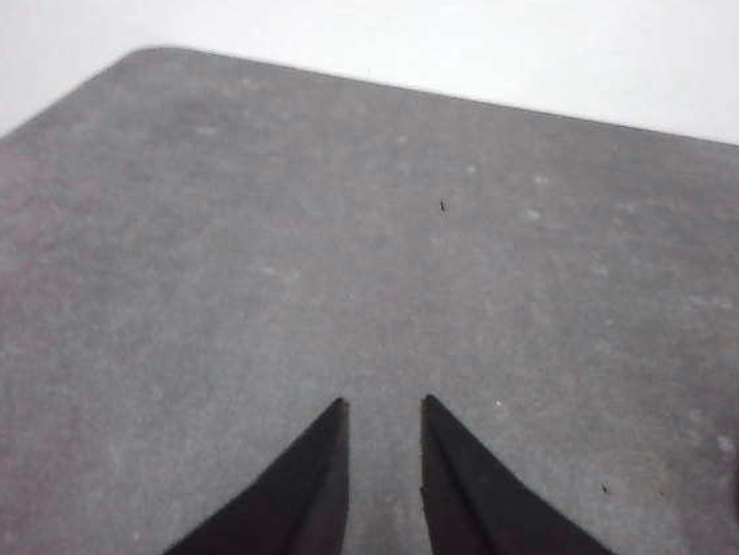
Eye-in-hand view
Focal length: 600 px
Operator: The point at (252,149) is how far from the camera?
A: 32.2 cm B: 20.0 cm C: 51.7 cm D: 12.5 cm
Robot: C
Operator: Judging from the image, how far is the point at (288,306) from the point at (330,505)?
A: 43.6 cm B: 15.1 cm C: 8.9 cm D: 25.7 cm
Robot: D
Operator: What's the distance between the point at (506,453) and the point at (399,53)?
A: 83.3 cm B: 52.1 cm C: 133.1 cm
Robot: B
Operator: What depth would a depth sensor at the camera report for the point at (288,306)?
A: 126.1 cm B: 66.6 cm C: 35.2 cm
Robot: C
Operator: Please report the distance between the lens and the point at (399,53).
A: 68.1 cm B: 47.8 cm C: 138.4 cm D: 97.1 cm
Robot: A
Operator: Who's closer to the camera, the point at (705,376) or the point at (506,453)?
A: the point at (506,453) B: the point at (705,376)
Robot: A
